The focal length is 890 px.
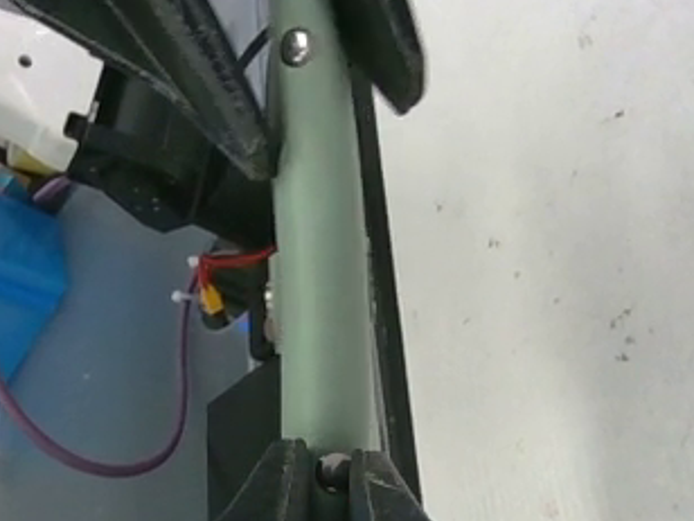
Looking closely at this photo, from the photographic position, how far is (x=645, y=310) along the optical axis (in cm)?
34.7

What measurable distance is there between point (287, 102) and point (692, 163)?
25.3cm

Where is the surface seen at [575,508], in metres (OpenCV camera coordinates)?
(0.089, 0.096, 0.336)

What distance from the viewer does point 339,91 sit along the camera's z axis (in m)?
0.155

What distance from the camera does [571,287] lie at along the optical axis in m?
0.381

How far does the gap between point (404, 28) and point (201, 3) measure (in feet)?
0.110

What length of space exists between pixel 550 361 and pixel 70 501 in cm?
45.4

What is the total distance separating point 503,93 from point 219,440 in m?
0.265

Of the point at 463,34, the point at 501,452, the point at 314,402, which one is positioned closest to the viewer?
the point at 314,402

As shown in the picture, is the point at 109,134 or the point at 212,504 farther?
the point at 212,504

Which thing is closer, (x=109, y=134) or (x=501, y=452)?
(x=501, y=452)

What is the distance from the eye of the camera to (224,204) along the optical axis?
0.530 m

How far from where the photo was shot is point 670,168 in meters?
0.366

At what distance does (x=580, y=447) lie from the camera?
34.5 centimetres

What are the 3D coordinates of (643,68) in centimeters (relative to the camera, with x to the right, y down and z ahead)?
(13.0, -8.3, 39.8)

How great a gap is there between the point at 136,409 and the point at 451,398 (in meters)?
0.317

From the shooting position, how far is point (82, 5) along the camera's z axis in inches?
7.07

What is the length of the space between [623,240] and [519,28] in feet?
0.509

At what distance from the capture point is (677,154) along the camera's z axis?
0.365m

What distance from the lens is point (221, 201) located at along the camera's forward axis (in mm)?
529

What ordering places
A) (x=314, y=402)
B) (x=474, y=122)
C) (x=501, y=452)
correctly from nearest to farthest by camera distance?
1. (x=314, y=402)
2. (x=501, y=452)
3. (x=474, y=122)

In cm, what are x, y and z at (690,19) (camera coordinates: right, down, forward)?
(14.6, -10.2, 38.8)

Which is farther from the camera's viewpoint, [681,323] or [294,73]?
[681,323]
